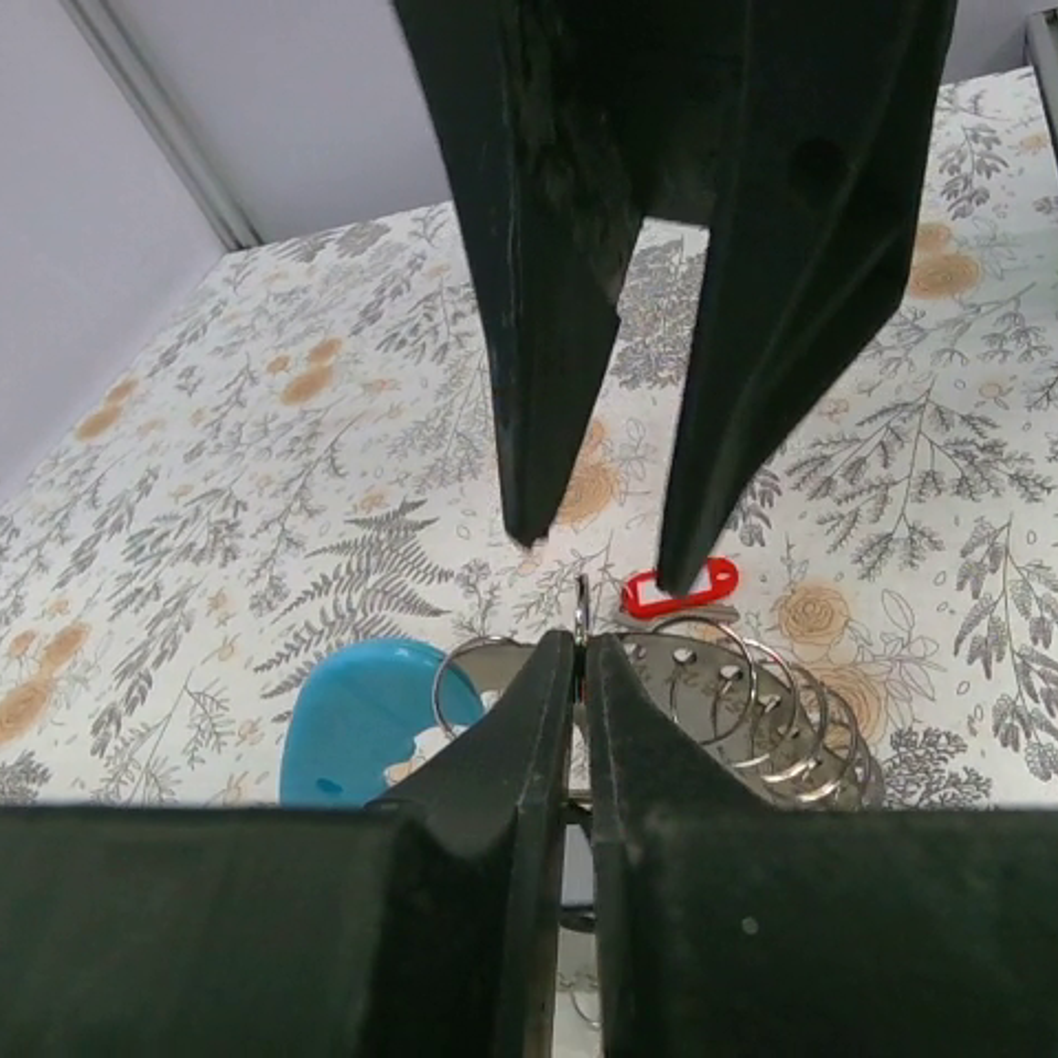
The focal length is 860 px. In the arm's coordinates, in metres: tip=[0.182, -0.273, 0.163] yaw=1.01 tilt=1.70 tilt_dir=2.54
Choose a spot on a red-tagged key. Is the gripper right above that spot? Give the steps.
Red-tagged key: pixel (721, 583)
Where the gripper would land: (751, 971)
Gap right in the image: about 0.009 m (as if seen from straight overhead; perspective puts the point's pixel left of the landing spot)
Gap up in the image: about 0.145 m
Image right, in the arm's axes = (cos(yaw), sin(yaw)) = (cos(1.01), sin(1.01)) = (0.532, 0.847)
Image up, in the arm's axes = (-sin(yaw), cos(yaw)) = (-0.847, 0.532)
Move = gap right * image right + gap up * image up = 0.009 * (0.532, 0.847) + 0.145 * (-0.847, 0.532) = (-0.118, 0.085) m
Target = tip + move = (0.182, -0.273) + (-0.118, 0.085) = (0.064, -0.188) m
Length of the move = sqrt((-0.118)^2 + 0.085^2) = 0.145 m
Lined up (within 0.02 m)? 0.145 >= 0.02, so no
